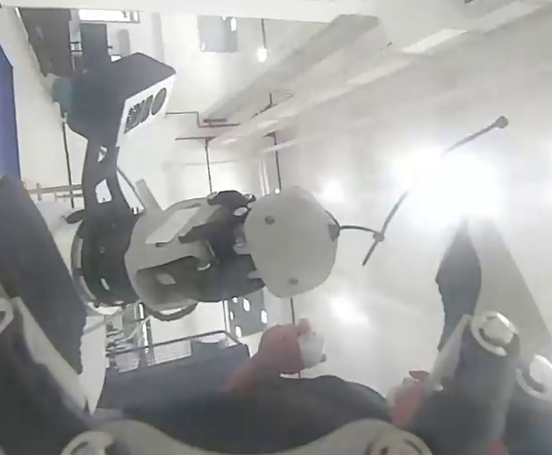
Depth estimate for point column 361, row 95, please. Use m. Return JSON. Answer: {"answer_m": 8.14}
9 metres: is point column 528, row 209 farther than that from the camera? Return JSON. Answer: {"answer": false}
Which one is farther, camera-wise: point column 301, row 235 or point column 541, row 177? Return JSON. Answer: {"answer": "point column 541, row 177"}
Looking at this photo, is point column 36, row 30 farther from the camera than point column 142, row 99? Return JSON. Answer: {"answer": true}
